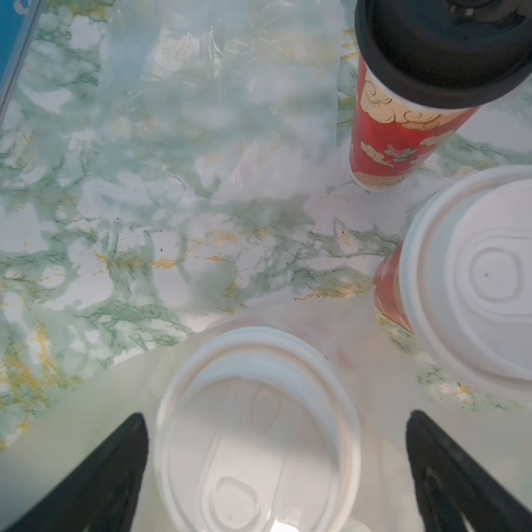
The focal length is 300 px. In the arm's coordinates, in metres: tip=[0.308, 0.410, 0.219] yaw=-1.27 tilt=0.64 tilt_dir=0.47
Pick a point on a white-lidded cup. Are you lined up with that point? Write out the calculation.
White-lidded cup: pixel (254, 465)
Spot straight below the gripper: (276, 410)
Gap right in the picture: about -0.008 m
Gap up in the picture: about -0.019 m
Picture right, in the arm's axes = (cos(yaw), sin(yaw)) = (cos(-1.27), sin(-1.27)) = (0.296, -0.955)
Picture up, in the arm's axes = (-sin(yaw), cos(yaw)) = (0.955, 0.296)
Move = gap right * picture right + gap up * picture up = -0.008 * (0.296, -0.955) + (-0.019) * (0.955, 0.296) = (-0.021, 0.002) m
New position = tip + move = (0.308, 0.410) + (-0.021, 0.002) = (0.287, 0.412) m
Length of the move = sqrt((-0.021)^2 + 0.002^2) = 0.021 m
Lined up (within 0.02 m)? 0.021 >= 0.02, so no
